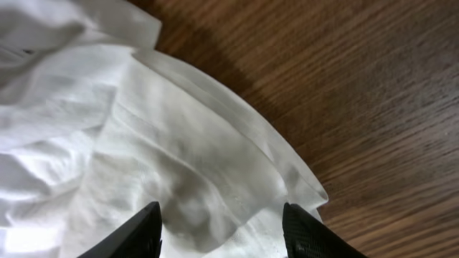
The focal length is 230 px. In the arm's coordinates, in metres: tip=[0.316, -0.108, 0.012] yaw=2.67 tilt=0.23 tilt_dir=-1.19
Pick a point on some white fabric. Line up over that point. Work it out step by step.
White fabric: pixel (214, 165)
Going straight down, the gripper lands at: (232, 195)
Offset right in the image ≈ -0.009 m
Offset up in the image ≈ 0.013 m
Image right, in the arm's axes = (cos(yaw), sin(yaw)) = (cos(2.67), sin(2.67)) = (-0.891, 0.454)
Image up, in the arm's axes = (-sin(yaw), cos(yaw)) = (-0.454, -0.891)
Move = offset right × image right + offset up × image up = -0.009 × (-0.891, 0.454) + 0.013 × (-0.454, -0.891) = (0.002, -0.016) m
Target = tip + move = (0.316, -0.108) + (0.002, -0.016) = (0.318, -0.124) m
Length of the move = √(0.002² + (-0.016)²) = 0.016 m
Lined up already (within 0.02 m)? 0.016 < 0.02, so yes
